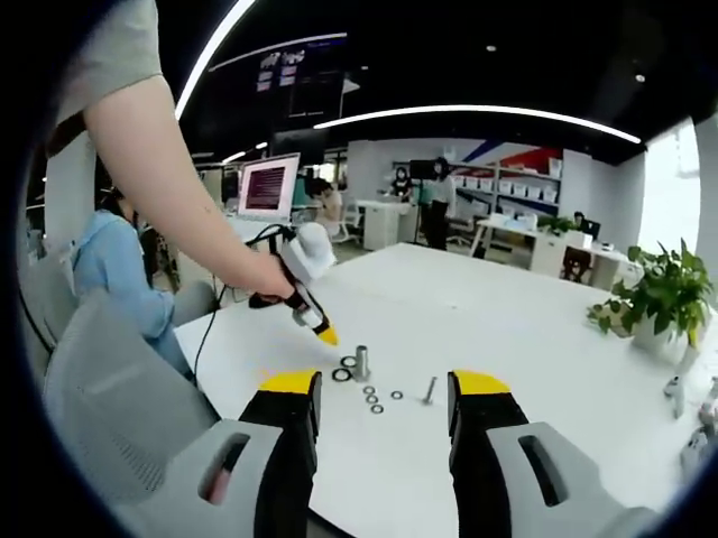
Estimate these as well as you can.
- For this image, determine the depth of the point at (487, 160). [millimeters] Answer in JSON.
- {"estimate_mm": 4491}
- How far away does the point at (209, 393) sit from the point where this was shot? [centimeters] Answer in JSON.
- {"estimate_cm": 27.8}
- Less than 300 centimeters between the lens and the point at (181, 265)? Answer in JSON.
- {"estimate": true}
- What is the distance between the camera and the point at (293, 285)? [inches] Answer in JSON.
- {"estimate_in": 12.6}
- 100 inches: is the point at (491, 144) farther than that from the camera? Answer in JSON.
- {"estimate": true}
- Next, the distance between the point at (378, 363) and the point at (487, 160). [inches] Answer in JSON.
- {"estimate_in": 212.8}
